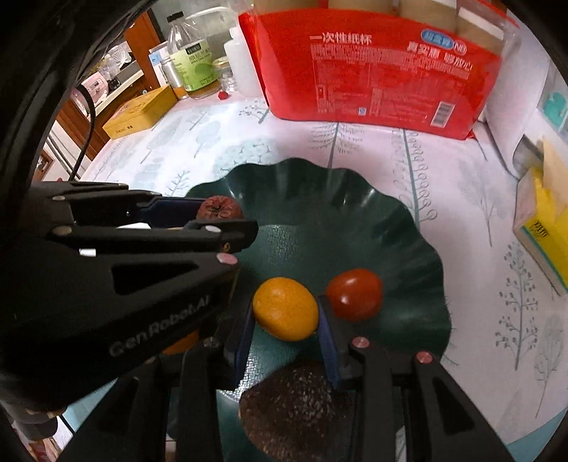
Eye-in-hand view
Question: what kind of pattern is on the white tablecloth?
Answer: it has a printed pattern of thin leafy sprigs and flowers.

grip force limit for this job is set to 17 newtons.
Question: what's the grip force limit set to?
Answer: the grip force limit is 17 newtons.

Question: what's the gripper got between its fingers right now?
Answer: a small round yellow-orange fruit

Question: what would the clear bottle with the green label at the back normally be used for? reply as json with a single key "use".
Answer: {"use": "holding liquid"}

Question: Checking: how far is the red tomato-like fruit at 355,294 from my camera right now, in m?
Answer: 0.117 m

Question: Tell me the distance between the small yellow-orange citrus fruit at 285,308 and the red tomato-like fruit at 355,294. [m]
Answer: 0.042 m

